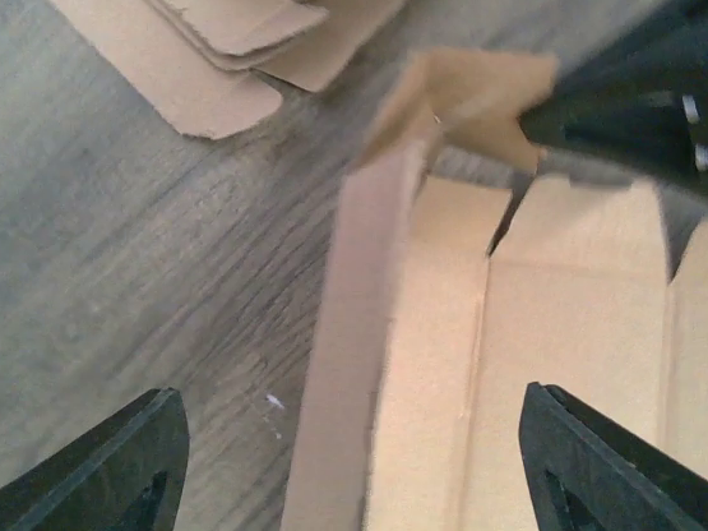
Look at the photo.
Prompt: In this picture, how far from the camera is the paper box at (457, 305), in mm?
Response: Approximately 267mm.

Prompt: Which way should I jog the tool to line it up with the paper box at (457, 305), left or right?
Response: For the paper box at (457, 305), it's right.

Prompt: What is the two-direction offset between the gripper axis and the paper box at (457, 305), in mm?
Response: It's 56mm right and 75mm down.

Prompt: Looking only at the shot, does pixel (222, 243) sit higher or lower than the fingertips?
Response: In the shot, pixel (222, 243) appears higher than the fingertips.

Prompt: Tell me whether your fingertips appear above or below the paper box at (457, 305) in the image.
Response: The fingertips appear below the paper box at (457, 305) in the image.

